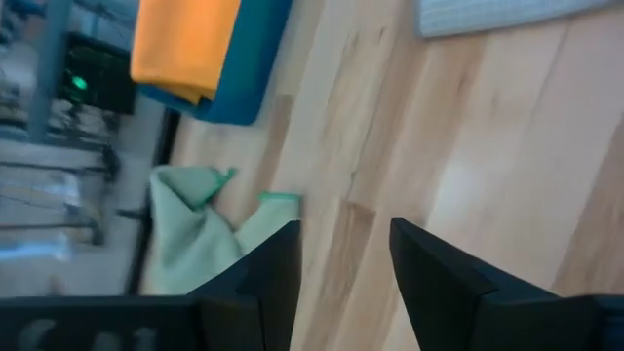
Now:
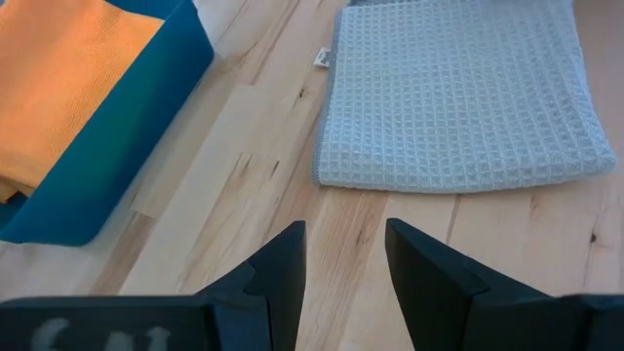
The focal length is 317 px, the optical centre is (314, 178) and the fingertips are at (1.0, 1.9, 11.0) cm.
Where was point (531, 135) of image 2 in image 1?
out of view
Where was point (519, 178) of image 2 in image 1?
out of view
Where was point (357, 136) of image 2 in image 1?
out of view
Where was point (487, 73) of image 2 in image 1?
out of view
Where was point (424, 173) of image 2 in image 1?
[530, 0]
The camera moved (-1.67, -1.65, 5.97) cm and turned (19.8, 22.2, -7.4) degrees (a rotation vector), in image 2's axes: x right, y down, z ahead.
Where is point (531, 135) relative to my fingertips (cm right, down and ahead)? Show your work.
Same point in image 1: out of view, so can't triangulate
Depth ≈ 19.9 cm
Right of the camera ≈ 13.8 cm
Down from the camera ≈ -2.8 cm
From the fingertips = (right, down, depth) − fingertips = (13.8, -2.8, 19.9) − (1.0, 1.9, 11.0) = (12.8, -4.7, 8.9) cm
If I closed now, would that point be between the fingertips? no
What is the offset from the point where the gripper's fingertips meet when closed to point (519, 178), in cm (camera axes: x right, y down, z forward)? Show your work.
Same point in image 1: out of view, so can't triangulate
Depth ≈ 19.5 cm
Right of the camera = (x − centre x) × depth ÷ focal length = (519 − 314) × 19.5 ÷ 317 = 12.6 cm
Down from the camera = (y − centre y) × depth ÷ focal length = (178 − 178) × 19.5 ÷ 317 = 0.0 cm
From the fingertips = (right, down, depth) − fingertips = (12.6, 0.0, 19.5) − (1.0, 1.9, 11.0) = (11.6, -1.9, 8.5) cm
If I closed now, would that point be between the fingertips? no
